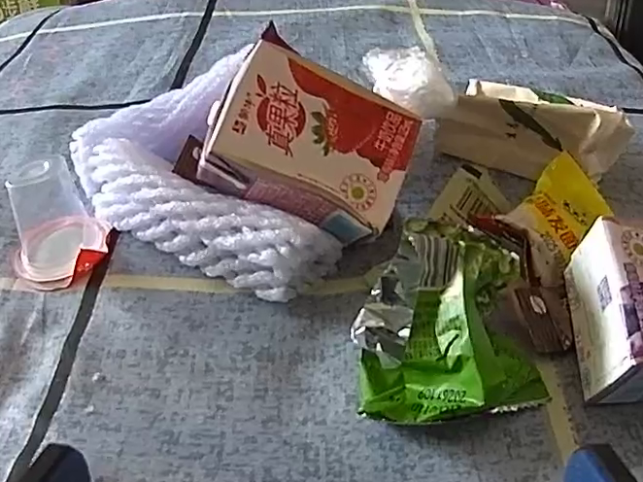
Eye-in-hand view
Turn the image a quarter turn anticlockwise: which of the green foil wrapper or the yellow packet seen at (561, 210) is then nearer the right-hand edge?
the green foil wrapper

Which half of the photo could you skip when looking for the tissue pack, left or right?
left

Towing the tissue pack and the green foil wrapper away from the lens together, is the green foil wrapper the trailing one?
yes

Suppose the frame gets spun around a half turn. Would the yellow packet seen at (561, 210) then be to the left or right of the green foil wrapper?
left

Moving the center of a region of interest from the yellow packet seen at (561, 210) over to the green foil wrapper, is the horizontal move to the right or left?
left

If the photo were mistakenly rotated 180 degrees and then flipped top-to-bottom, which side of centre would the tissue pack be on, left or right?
left

